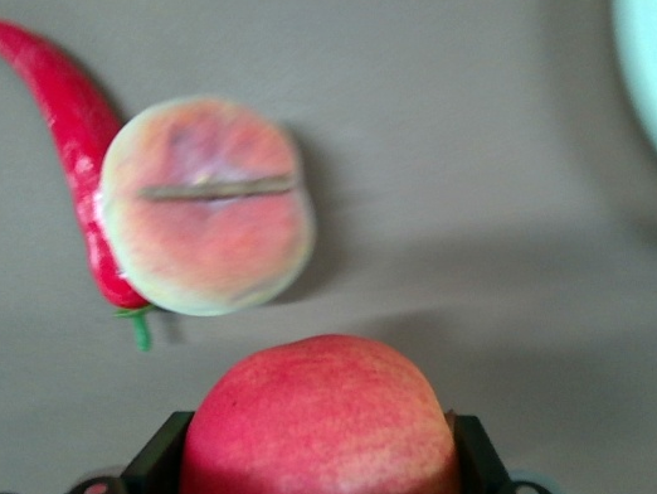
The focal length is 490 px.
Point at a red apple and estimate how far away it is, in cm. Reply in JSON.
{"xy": [321, 451], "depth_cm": 11.4}
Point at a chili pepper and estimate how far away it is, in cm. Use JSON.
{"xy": [83, 124], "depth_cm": 20.8}
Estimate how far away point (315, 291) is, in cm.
22.9
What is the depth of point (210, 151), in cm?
16.5
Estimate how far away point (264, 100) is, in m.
0.222
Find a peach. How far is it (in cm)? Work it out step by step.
Pixel: (205, 209)
Edges: (178, 100), (231, 312)
Span in pixels = sqrt((231 - 178)^2 + (312 - 100)^2) = 219 px
Real span: about 7.6 cm
Distance from the camera = focal length * real span / span in pixels = 490 * 7.6 / 219 = 17.0 cm
